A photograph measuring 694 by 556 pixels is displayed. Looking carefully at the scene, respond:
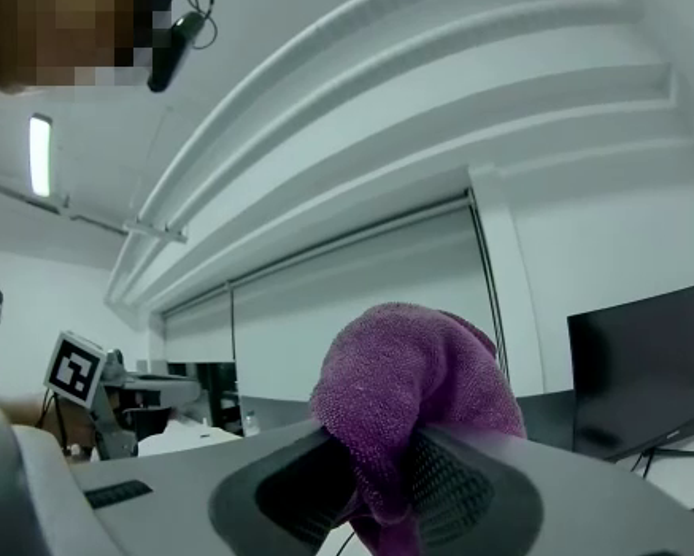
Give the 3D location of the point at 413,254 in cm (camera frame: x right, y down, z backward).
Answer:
(29.7, -10.6, -104.4)

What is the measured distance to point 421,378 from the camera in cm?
8.9

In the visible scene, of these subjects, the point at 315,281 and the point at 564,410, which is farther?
the point at 315,281

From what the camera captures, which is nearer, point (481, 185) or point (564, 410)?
point (564, 410)

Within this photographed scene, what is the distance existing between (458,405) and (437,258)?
965 mm

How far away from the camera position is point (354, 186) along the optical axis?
103.9 cm

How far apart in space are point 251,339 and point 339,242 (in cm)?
91.0

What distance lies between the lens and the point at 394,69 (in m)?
0.608

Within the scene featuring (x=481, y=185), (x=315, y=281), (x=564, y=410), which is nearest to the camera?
(x=564, y=410)

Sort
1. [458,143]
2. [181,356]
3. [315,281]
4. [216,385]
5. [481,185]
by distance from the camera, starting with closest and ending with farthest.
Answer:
[481,185], [458,143], [315,281], [216,385], [181,356]

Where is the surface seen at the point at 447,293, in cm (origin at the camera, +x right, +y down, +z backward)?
(41.3, 6.1, -93.4)

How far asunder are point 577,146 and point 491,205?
413mm

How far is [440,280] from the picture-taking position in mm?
958

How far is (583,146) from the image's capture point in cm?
54.7

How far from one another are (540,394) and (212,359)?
7.146 ft

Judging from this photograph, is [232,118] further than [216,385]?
No

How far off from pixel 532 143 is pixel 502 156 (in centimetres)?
12.8

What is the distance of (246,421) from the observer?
3.042 feet

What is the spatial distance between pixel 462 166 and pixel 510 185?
0.617 feet

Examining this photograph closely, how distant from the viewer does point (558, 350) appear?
520mm

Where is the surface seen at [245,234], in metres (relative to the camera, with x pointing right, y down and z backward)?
(-0.642, -0.276, -1.479)

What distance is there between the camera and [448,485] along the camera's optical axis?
0.058m

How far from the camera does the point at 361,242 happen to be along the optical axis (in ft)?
3.972
